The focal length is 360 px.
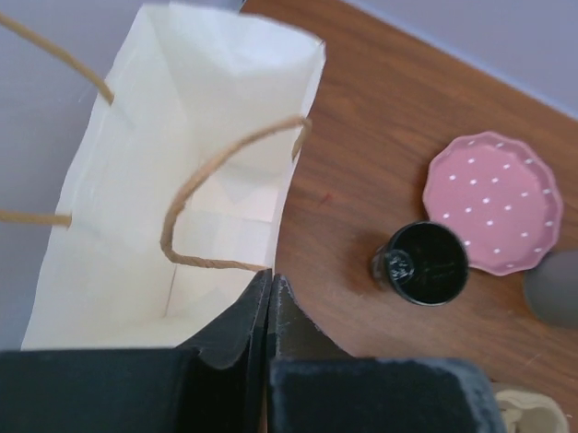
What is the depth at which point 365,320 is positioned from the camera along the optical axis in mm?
461

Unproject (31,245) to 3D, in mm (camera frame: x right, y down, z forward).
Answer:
(-276, 31, 384)

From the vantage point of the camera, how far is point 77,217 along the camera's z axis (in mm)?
208

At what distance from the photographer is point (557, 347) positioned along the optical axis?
0.475 m

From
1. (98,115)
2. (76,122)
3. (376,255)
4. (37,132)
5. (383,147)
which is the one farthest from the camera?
(383,147)

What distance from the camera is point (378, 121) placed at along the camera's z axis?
1.686 feet

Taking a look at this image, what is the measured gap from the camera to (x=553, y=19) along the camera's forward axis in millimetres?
439

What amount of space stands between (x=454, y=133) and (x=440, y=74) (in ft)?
0.313

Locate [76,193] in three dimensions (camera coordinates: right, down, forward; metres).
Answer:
(-0.119, -0.013, 0.201)

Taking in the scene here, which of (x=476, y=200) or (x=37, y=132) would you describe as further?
(x=476, y=200)

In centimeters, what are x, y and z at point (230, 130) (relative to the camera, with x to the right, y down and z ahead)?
(-5.7, -8.5, 35.4)

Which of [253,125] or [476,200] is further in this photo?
[476,200]

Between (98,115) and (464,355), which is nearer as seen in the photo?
(98,115)

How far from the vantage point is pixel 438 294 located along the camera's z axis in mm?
388

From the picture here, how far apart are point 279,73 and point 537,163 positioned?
439 millimetres

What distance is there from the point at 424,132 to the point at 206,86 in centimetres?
34.9

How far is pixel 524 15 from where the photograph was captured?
1.475 ft

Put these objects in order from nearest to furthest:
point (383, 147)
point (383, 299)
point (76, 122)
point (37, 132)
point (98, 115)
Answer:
1. point (98, 115)
2. point (37, 132)
3. point (76, 122)
4. point (383, 299)
5. point (383, 147)

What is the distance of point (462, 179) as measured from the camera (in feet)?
1.634

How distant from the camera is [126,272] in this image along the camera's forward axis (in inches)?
11.58

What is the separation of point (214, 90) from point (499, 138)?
0.415 metres

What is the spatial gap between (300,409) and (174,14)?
0.252m

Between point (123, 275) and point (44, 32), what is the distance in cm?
20.3
